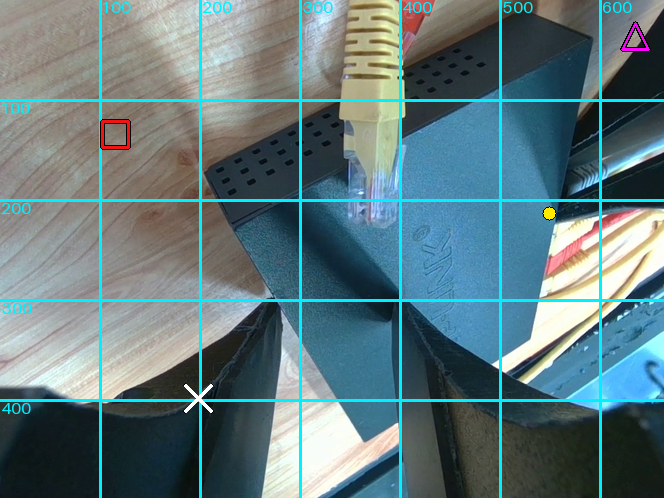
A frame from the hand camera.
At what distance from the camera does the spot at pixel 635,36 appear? About 15.5 centimetres
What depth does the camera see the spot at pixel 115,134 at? About 9.9 centimetres
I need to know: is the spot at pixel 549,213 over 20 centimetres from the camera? No
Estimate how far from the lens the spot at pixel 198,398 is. About 6.8 centimetres
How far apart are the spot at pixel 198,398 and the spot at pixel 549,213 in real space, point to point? About 13.2 centimetres
